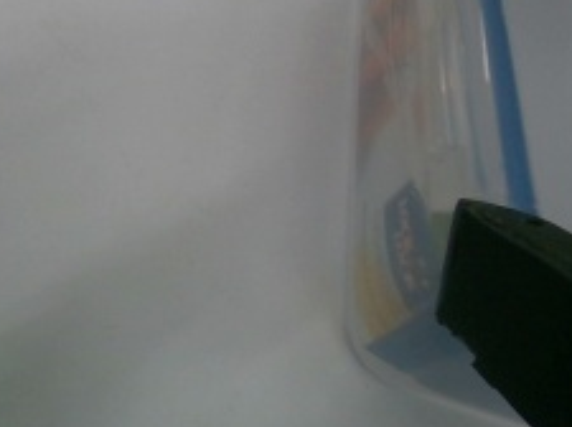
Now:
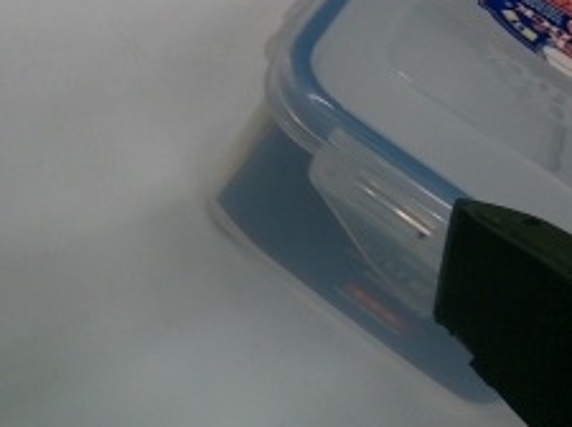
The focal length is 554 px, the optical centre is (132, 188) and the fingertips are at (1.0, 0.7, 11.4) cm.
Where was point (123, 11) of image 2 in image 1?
[59, 11]
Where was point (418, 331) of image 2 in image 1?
[426, 350]
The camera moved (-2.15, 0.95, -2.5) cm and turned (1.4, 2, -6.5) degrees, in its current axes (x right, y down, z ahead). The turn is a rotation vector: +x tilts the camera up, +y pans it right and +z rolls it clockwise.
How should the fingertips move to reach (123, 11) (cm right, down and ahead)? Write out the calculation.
Same point in image 1: (59, 11)
Lens distortion: small
Corrected for the turn = (59, 11) rotated by (-1.4, -2, 6.5) degrees = (60, 17)
Shift in x = 60 − 123 = -63 px
Pixels from centre = 60 − 132 = -72 px
Depth = (focal length × move right − pixels from centre × move ahead) / shift = (554 × (-2.15) − (-72) × (-2.5)) / (-63) = (-1191.1 − 180) / (-63) = -1371.1 / (-63) = 21.8 cm
Right of the camera = (x − centre x) × depth / focal length = (123 − 132) × 21.8 / 554 = -0.4 cm
Down from the camera = (y − centre y) × depth / focal length = (11 − 188) × 21.8 / 554 = -7.0 cm
Offset = (right, down, depth) − fingertips = (-0.4, -7.0, 21.8) − (1.0, 0.7, 11.4) = (-1.4, -7.7, 10.4) cm
Is that point where the fingertips would close? no
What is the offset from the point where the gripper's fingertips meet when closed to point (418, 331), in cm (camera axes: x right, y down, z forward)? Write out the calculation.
Same point in image 1: (426, 350)
Lens distortion: small
Corrected for the turn = (426, 350) rotated by (-1.4, -2, 6.5) degrees = (383, 393)
Shift in y = 393 − 331 = 62 px
Pixels from centre = 393 − 188 = 205 px
Depth = (focal length × move down − pixels from centre × move ahead) / shift = (554 × 0.95 − 205 × (-2.5)) / 62 = (526.3 − (-512.5)) / 62 = 1038.8 / 62 = 16.8 cm
Right of the camera = (x − centre x) × depth / focal length = (418 − 132) × 16.8 / 554 = 8.7 cm
Down from the camera = (y − centre y) × depth / focal length = (331 − 188) × 16.8 / 554 = 4.3 cm
Offset = (right, down, depth) − fingertips = (8.7, 4.3, 16.8) − (1.0, 0.7, 11.4) = (7.7, 3.6, 5.4) cm
Is that point where the fingertips would close? no
